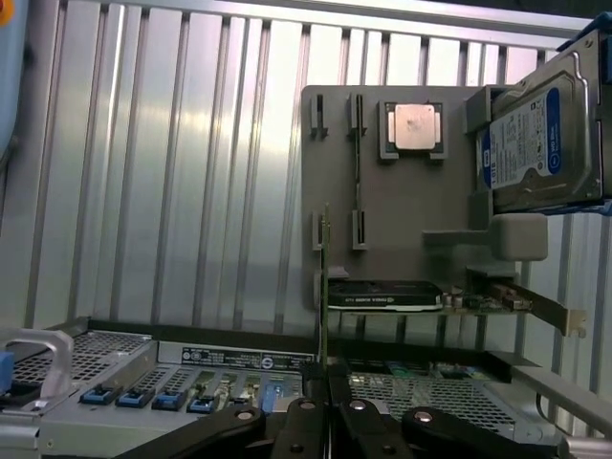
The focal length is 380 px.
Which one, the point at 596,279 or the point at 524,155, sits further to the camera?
the point at 596,279

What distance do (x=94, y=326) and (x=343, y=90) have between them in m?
0.327

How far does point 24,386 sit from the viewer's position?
0.720 ft

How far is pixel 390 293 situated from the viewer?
0.291 m

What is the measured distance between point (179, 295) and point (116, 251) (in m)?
0.074

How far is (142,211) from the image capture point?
35.9 centimetres

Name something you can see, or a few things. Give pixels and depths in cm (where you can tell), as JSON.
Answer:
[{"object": "ram", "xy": [323, 287]}, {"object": "dark card", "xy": [382, 295], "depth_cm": 28.8}, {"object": "holder", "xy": [402, 219], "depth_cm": 36.1}, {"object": "hard drive", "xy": [536, 135], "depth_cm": 27.1}, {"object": "CPU", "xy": [414, 127], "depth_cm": 35.0}]

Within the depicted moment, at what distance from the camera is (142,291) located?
35.6 centimetres

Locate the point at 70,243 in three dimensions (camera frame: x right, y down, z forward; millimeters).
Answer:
(-223, 9, 355)

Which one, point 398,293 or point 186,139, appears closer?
point 398,293

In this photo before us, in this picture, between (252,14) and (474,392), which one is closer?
(474,392)

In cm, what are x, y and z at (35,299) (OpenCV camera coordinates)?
(-25.3, 6.2, 35.0)

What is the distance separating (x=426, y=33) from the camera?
0.374m

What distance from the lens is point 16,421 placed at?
193 millimetres

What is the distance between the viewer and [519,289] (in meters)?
0.301

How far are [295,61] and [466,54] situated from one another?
0.173 m

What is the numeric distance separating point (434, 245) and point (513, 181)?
0.089 meters

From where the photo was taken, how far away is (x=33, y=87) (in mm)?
358
